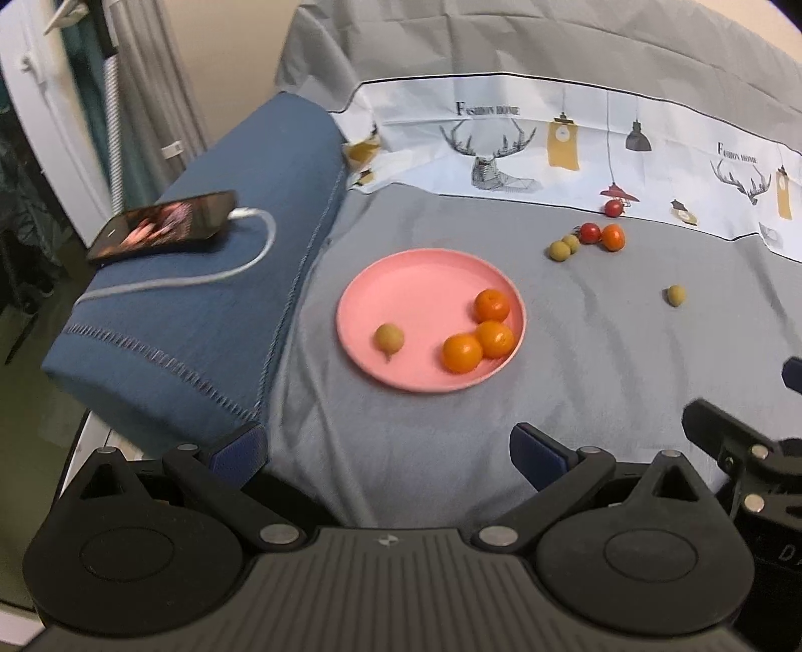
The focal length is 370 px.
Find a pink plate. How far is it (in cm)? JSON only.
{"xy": [401, 281], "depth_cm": 43.6}
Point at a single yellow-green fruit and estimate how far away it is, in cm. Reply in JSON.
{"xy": [675, 295], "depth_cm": 37.9}
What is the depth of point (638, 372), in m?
0.335
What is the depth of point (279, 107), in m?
0.536
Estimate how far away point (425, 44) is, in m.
0.521
